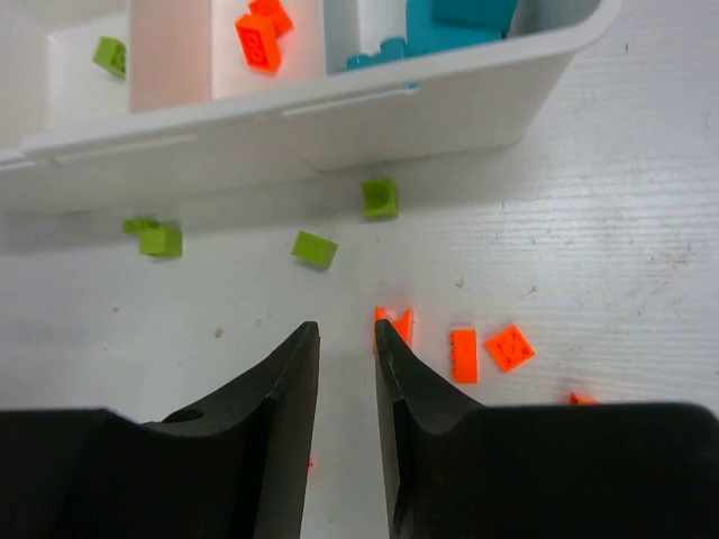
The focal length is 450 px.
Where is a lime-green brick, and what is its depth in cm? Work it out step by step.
Location: (316, 249)
Edge pixels: (296, 243), (334, 257)
Size in pixels = √((334 - 296)² + (257 - 243)²) = 40 px
True size ≈ 2.0 cm
Depth = focal length × true size / size in pixels = 450 × 2.0 / 40 = 22.5 cm
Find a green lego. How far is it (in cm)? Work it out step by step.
Location: (108, 56)
Edge pixels: (107, 71), (118, 40)
Size in pixels = √((118 - 107)² + (71 - 40)²) = 33 px
True size ≈ 1.8 cm
Depth = focal length × true size / size in pixels = 450 × 1.8 / 33 = 24.5 cm
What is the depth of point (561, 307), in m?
0.20
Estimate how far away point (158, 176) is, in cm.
20.7
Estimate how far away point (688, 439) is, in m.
0.03
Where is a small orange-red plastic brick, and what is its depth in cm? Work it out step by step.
Location: (510, 348)
Edge pixels: (499, 334), (519, 364)
Size in pixels = √((519 - 499)² + (364 - 334)²) = 36 px
True size ≈ 1.5 cm
Depth = focal length × true size / size in pixels = 450 × 1.5 / 36 = 18.8 cm
